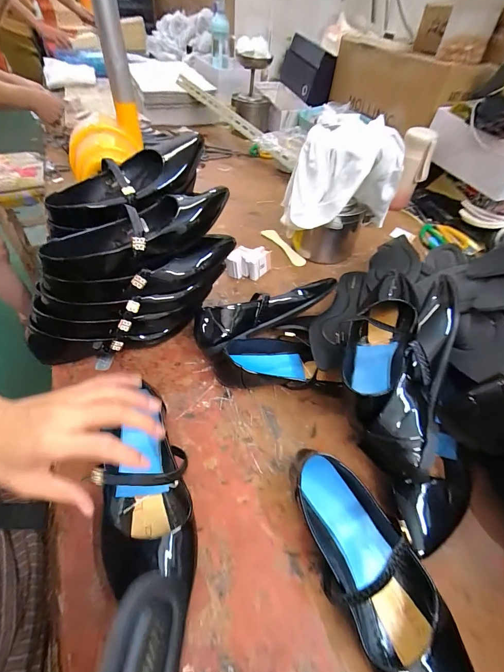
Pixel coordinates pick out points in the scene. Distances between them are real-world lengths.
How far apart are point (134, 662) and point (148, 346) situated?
0.348 metres

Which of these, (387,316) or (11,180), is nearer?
(387,316)

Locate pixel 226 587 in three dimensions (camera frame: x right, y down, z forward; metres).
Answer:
(-0.024, 0.237, 0.282)

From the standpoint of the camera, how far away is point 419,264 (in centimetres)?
47.1

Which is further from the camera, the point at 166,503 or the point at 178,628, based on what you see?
the point at 166,503

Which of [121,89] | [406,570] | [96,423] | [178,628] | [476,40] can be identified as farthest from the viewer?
[476,40]

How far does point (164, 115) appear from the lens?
1.123 meters

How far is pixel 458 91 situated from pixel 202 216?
783 mm

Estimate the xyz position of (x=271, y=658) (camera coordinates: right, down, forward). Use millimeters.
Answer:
(16, 273, 253)

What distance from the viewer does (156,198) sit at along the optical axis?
40.0 cm

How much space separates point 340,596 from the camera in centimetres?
24.6

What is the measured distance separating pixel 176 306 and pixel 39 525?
0.298 m

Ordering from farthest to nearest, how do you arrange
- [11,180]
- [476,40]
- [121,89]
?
[11,180]
[476,40]
[121,89]

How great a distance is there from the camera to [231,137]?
3.540 feet

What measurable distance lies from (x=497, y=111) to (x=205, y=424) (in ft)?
2.745

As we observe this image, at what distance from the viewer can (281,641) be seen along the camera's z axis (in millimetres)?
260

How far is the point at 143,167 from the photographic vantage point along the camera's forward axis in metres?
0.448

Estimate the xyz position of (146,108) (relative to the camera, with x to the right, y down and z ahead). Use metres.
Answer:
(-0.373, -0.806, 1.064)

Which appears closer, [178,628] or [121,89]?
[178,628]

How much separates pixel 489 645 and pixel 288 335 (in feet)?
1.180

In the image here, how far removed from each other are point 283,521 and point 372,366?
0.707ft

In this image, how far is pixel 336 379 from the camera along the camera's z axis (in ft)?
1.410

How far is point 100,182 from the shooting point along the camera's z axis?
1.423ft
